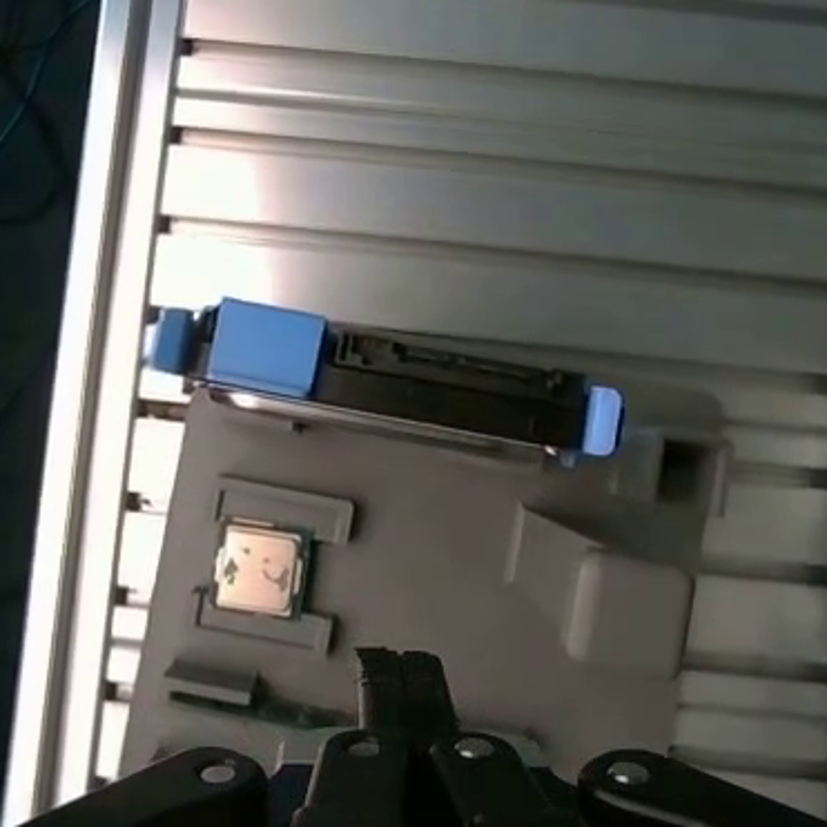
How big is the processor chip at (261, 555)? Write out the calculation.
Actual size ~ 3.4 cm
Edges: (253, 611), (266, 525)
Size in the image = sqrt((266 - 253)**2 + (611 - 525)**2) = 87 px
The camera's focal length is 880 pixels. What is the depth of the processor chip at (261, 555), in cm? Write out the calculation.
Depth = focal length * actual size / size in the image = 880 * 3.4 / 87 = 34.4 cm
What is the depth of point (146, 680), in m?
0.361
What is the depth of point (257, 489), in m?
0.355
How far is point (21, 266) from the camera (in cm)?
121.5
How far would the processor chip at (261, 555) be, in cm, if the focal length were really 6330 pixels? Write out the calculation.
Depth = focal length * actual size / size in the image = 6330 * 3.4 / 87 = 247.4 cm
